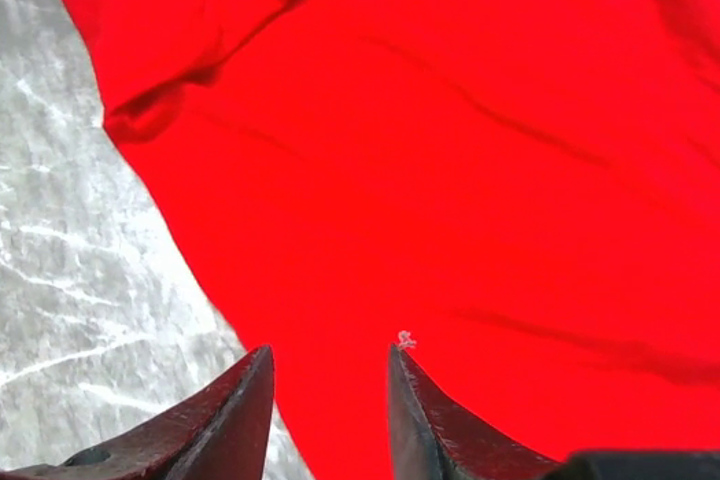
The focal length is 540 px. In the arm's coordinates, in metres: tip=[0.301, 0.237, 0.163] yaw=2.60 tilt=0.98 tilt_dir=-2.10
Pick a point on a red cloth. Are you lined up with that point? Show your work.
Red cloth: pixel (510, 168)
Spot straight below the gripper: (342, 356)
Offset right in the image ≈ 0.093 m
Offset up in the image ≈ 0.105 m
Image right, in the arm's axes = (cos(yaw), sin(yaw)) = (cos(2.60), sin(2.60)) = (-0.857, 0.516)
Image up, in the arm's axes = (-sin(yaw), cos(yaw)) = (-0.516, -0.857)
Move = offset right · image right + offset up · image up = 0.093 · (-0.857, 0.516) + 0.105 · (-0.516, -0.857) = (-0.134, -0.042) m
Target = tip + move = (0.301, 0.237) + (-0.134, -0.042) = (0.167, 0.195) m
Length of the move = √((-0.134)² + (-0.042)²) = 0.140 m
Lined up (within 0.02 m)? 0.140 ≥ 0.02, so no
